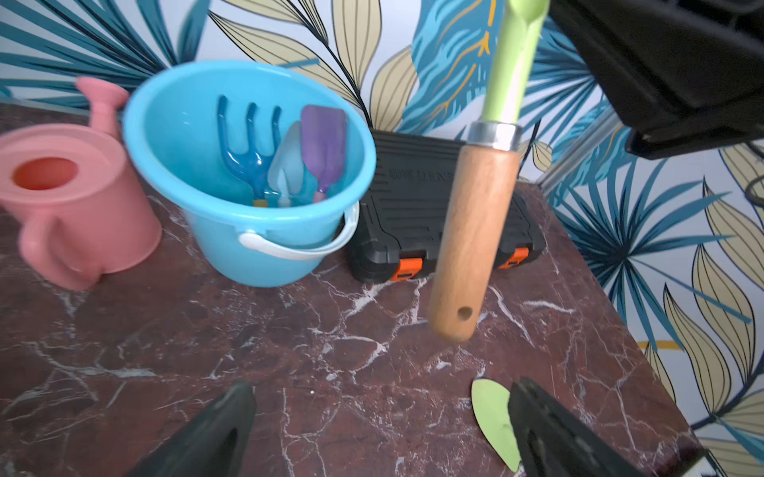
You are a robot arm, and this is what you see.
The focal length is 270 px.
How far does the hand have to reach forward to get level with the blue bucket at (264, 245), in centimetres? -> About 12.2 centimetres
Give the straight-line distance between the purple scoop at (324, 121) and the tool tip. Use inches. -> About 12.3 inches
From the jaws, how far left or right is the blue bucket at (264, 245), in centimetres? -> 9.2 centimetres left
